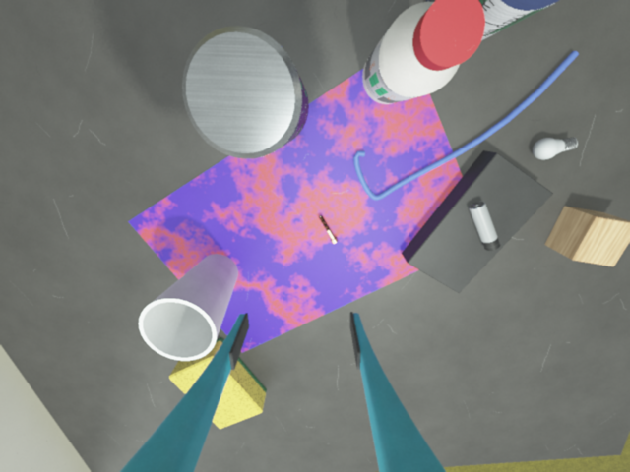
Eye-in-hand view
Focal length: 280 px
From the hand camera, give the can's vertical offset from the gripper centerline. Report lengths in inches. up: 4.4
Quick check: fingertips to the box at <455, 226>, along the approach axis, how far in inches? Just the number. 6.1
To get my fingers lined up with the can, which way and how far do I move sideways in inches? left: 1.4
how far forward must the claw go to be level with the can
Report lengths in inches. Just the number. 2.7
Which way is the bulb, left or right of the gripper jaws? right
Am I, at my fingertips, closer than 10 inches to the bolt? Yes or no? Yes.
By how much, and which way, is the battery off to the side of the gripper in inches? right: 6.7
